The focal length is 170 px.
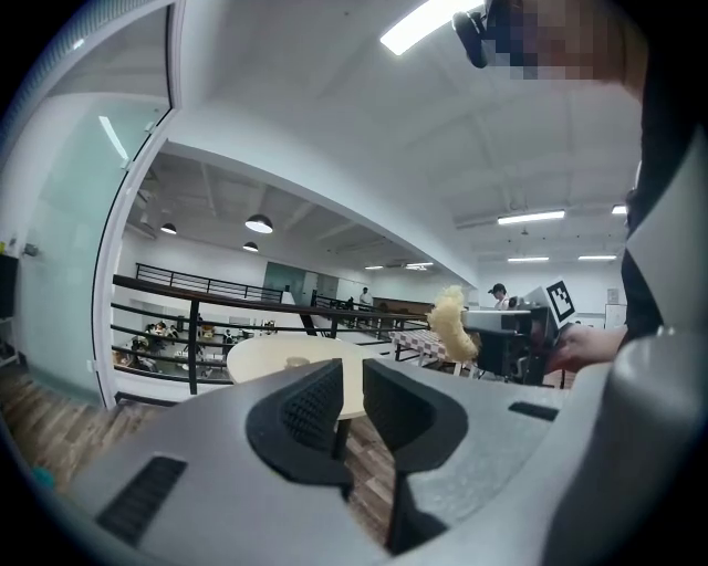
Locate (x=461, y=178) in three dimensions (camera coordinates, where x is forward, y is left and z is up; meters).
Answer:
(2.093, -1.712, 1.596)

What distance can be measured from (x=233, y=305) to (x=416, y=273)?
5785mm

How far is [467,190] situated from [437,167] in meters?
0.773

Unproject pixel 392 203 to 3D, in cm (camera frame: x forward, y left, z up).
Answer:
(187.4, -47.7, 91.9)

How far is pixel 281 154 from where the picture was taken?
3.507 feet

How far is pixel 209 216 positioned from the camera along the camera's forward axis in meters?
3.381

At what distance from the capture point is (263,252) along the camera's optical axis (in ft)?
14.859

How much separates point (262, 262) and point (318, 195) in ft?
13.314

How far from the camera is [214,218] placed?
136.57 inches

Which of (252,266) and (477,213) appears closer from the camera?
(477,213)

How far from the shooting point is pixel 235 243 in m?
3.937

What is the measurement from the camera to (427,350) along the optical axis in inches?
64.91

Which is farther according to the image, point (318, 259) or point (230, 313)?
point (318, 259)

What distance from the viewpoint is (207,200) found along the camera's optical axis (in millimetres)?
2783

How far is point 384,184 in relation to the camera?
1783 mm

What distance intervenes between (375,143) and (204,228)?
4.435 m

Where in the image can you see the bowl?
(297, 362)

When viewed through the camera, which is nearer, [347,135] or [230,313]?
[347,135]
